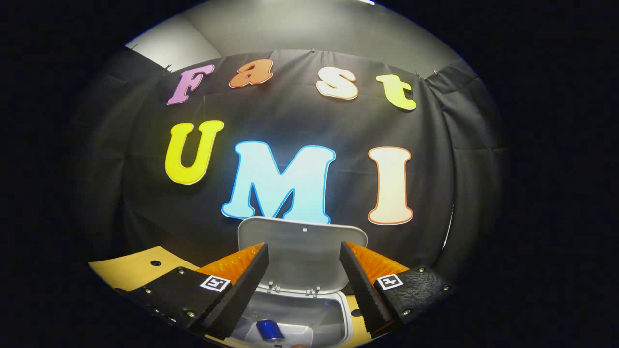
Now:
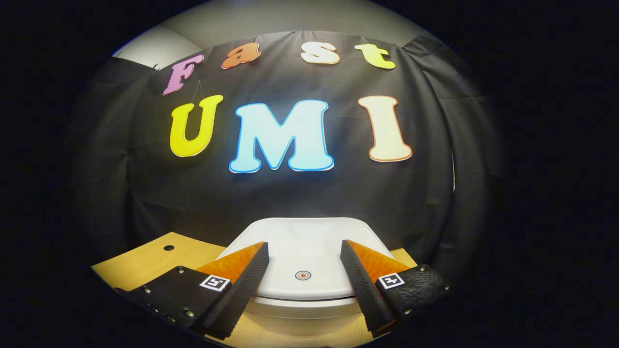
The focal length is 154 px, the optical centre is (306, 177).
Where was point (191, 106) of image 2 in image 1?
[191, 126]
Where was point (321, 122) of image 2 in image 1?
[324, 176]
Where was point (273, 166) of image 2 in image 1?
[268, 217]
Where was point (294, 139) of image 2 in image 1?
[293, 192]
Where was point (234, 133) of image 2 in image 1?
[231, 171]
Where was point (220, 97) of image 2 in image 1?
[221, 125]
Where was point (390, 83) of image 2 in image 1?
[407, 129]
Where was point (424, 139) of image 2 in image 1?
[428, 199]
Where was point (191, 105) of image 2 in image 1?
[191, 126]
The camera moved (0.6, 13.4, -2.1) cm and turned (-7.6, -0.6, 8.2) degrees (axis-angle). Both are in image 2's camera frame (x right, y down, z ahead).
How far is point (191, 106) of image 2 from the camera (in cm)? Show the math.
In image 1: (191, 126)
Lens distortion: too large to triangulate
Estimated depth ≈ 48.3 cm
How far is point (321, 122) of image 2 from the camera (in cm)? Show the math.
In image 1: (324, 176)
Lens distortion: too large to triangulate
Estimated depth ≈ 48.7 cm
